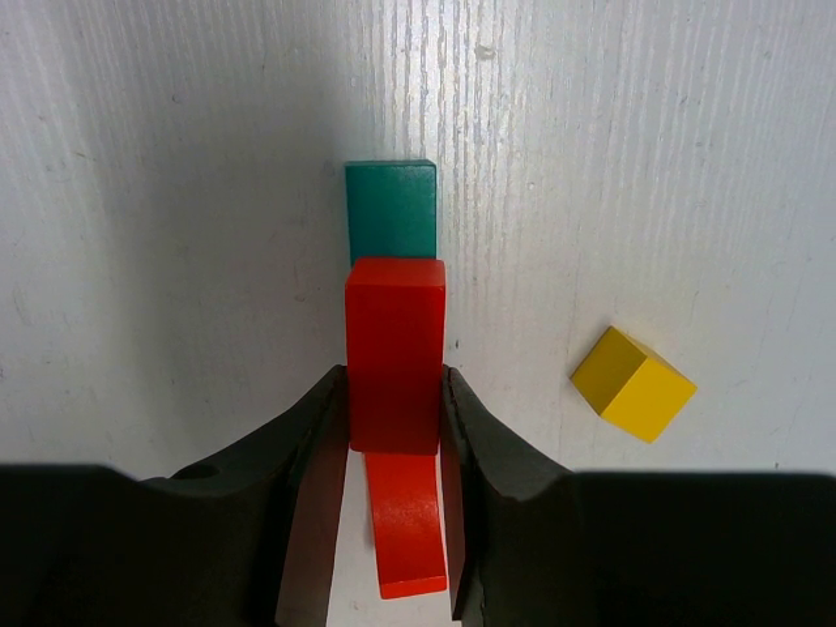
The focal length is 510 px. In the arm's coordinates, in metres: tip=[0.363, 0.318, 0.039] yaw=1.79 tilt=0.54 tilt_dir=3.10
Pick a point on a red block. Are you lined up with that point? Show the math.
Red block: pixel (395, 350)
Going straight down, the gripper lands at: (396, 378)
Offset right in the image ≈ -0.002 m
Offset up in the image ≈ 0.016 m
Image right, in the arm's axes = (cos(yaw), sin(yaw)) = (cos(1.79), sin(1.79)) = (-0.217, 0.976)
Image up, in the arm's axes = (-sin(yaw), cos(yaw)) = (-0.976, -0.217)
Move = offset right * image right + offset up * image up = -0.002 * (-0.217, 0.976) + 0.016 * (-0.976, -0.217) = (-0.015, -0.005) m
Target = tip + move = (0.363, 0.318) + (-0.015, -0.005) = (0.348, 0.313) m
Length of the move = sqrt((-0.015)^2 + (-0.005)^2) = 0.016 m
Lined up (within 0.02 m)? 0.016 < 0.02, so yes
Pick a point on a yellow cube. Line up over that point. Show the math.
Yellow cube: pixel (632, 383)
Going straight down, the gripper lands at: (396, 378)
Offset right in the image ≈ 0.076 m
Offset up in the image ≈ -0.008 m
Image right, in the arm's axes = (cos(yaw), sin(yaw)) = (cos(1.79), sin(1.79)) = (-0.217, 0.976)
Image up, in the arm's axes = (-sin(yaw), cos(yaw)) = (-0.976, -0.217)
Move = offset right * image right + offset up * image up = 0.076 * (-0.217, 0.976) + (-0.008) * (-0.976, -0.217) = (-0.009, 0.076) m
Target = tip + move = (0.363, 0.318) + (-0.009, 0.076) = (0.354, 0.394) m
Length of the move = sqrt((-0.009)^2 + 0.076^2) = 0.077 m
Already lined up (within 0.02 m)? 0.077 >= 0.02, so no
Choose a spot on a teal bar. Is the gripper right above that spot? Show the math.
Teal bar: pixel (391, 209)
Going straight down, the gripper lands at: (396, 378)
Offset right in the image ≈ 0.000 m
Offset up in the image ≈ 0.047 m
Image right, in the arm's axes = (cos(yaw), sin(yaw)) = (cos(1.79), sin(1.79)) = (-0.217, 0.976)
Image up, in the arm's axes = (-sin(yaw), cos(yaw)) = (-0.976, -0.217)
Move = offset right * image right + offset up * image up = 0.000 * (-0.217, 0.976) + 0.047 * (-0.976, -0.217) = (-0.046, -0.010) m
Target = tip + move = (0.363, 0.318) + (-0.046, -0.010) = (0.317, 0.308) m
Length of the move = sqrt((-0.046)^2 + (-0.010)^2) = 0.047 m
Lined up (within 0.02 m)? 0.047 >= 0.02, so no
